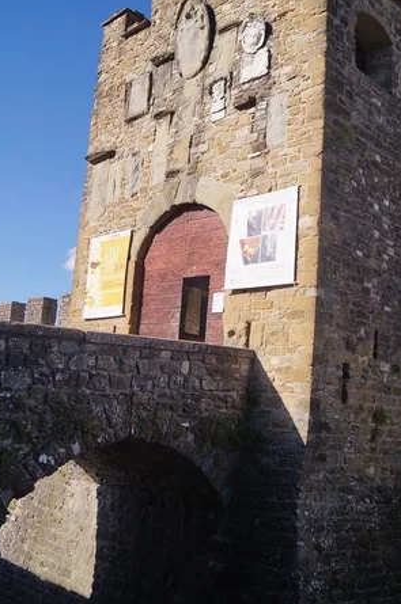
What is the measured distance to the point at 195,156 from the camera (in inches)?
332

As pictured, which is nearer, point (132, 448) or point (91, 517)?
point (132, 448)

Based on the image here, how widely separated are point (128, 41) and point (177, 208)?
3.25 meters

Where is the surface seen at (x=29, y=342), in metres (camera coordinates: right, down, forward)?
(-1.35, 0.32, 5.25)

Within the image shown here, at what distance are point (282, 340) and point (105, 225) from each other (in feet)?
13.0

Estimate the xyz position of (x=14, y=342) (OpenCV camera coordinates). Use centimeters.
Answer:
(-144, 32, 515)

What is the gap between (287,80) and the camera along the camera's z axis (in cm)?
745

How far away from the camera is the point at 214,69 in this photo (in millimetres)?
8432

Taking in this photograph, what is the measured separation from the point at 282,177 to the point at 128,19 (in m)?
4.78

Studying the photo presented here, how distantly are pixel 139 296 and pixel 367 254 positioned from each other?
3.24 metres

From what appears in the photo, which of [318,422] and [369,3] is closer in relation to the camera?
[318,422]

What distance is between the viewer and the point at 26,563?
943 cm

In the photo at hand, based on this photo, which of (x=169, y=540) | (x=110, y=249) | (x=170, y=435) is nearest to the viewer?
(x=170, y=435)

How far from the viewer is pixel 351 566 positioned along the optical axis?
6594mm

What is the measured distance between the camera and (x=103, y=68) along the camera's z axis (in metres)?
10.5

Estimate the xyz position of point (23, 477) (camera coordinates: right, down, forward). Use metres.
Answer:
(-1.36, 1.35, 5.15)

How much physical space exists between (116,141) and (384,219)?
428 cm

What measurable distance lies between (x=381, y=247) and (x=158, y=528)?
412 centimetres

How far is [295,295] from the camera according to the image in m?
6.84

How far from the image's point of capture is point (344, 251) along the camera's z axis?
23.2 ft

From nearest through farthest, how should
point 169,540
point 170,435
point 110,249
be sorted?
1. point 170,435
2. point 169,540
3. point 110,249

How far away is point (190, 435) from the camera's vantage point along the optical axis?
21.1ft
